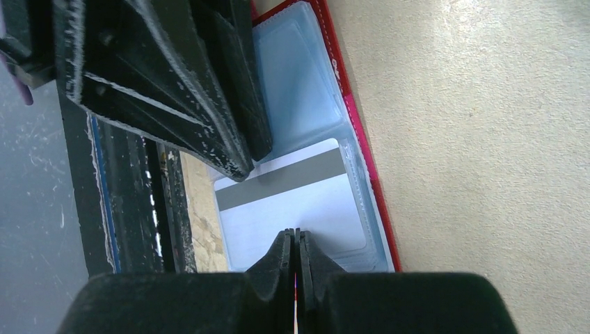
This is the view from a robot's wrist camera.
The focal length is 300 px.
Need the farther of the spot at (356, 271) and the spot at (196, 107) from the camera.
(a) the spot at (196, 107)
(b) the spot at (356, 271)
b
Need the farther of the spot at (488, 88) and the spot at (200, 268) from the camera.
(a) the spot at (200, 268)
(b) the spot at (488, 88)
a
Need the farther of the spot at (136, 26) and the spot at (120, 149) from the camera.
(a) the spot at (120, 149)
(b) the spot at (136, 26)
a
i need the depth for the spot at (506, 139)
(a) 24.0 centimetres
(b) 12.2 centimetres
b
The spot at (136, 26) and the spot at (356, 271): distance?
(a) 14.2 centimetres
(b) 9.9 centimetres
a
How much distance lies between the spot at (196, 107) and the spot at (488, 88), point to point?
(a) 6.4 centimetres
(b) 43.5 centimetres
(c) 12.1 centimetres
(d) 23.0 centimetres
c
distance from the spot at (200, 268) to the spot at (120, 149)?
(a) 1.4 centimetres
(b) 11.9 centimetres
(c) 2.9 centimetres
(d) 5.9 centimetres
b
